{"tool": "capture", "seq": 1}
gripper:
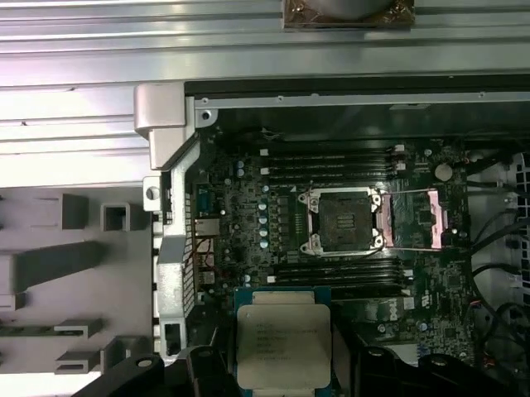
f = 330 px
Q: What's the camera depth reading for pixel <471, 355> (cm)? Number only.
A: 36.5
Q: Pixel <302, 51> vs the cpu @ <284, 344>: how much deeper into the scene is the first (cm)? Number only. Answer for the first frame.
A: 24.5
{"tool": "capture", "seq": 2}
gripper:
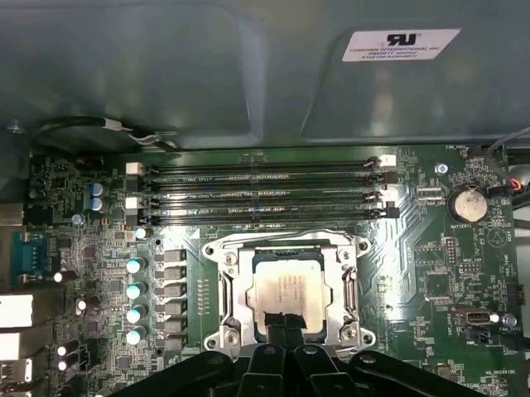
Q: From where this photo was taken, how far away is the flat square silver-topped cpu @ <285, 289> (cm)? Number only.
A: 19.5
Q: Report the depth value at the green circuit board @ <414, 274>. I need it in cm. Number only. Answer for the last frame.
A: 20.3
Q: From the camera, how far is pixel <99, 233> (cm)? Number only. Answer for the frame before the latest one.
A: 37.3
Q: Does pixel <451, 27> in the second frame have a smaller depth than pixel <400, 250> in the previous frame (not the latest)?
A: Yes
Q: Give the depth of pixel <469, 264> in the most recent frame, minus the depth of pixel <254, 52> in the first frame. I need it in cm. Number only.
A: -18.8
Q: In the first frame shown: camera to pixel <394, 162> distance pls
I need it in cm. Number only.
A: 36.2
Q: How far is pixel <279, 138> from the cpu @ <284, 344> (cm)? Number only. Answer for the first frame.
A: 25.1
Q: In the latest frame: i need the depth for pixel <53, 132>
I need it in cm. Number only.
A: 16.0
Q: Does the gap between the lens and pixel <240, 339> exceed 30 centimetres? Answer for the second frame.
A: No
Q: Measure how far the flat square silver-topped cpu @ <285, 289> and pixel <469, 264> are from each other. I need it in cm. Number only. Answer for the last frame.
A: 11.8
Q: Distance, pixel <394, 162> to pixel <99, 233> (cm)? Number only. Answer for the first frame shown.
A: 34.2
